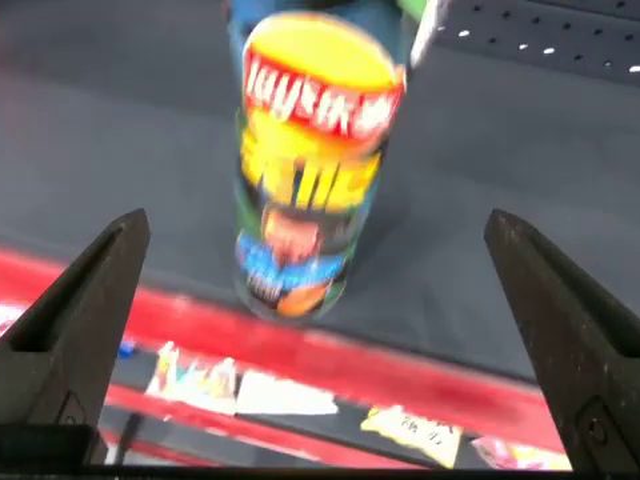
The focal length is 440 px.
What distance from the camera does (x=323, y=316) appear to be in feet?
0.81

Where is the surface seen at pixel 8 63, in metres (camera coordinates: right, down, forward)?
(-0.245, -0.140, 0.323)

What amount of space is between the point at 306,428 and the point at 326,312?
42.1 cm

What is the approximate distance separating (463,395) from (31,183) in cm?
28.8

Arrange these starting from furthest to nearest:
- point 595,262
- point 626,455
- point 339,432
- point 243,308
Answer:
point 339,432
point 595,262
point 243,308
point 626,455

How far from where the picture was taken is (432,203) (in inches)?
12.15

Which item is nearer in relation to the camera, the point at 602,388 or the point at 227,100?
the point at 602,388

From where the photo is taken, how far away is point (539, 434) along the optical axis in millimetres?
242

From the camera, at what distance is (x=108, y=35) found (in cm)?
35.9

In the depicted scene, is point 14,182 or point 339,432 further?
point 339,432

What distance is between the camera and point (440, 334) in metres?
0.25

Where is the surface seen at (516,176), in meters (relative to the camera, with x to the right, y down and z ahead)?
(0.144, -0.047, 0.336)

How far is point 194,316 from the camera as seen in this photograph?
0.796 ft

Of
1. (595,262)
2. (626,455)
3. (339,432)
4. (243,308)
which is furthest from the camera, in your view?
(339,432)

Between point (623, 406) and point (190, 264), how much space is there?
215 millimetres

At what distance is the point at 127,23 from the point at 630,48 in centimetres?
42.5

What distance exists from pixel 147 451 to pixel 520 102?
93.5 centimetres

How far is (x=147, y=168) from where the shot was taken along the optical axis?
0.29m

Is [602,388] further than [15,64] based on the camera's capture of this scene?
No

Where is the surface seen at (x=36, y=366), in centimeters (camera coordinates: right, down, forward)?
(-4.8, 2.1, 7.0)

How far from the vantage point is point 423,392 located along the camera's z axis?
0.24m

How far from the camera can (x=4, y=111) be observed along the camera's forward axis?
0.29 metres

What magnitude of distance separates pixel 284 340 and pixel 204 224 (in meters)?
0.09
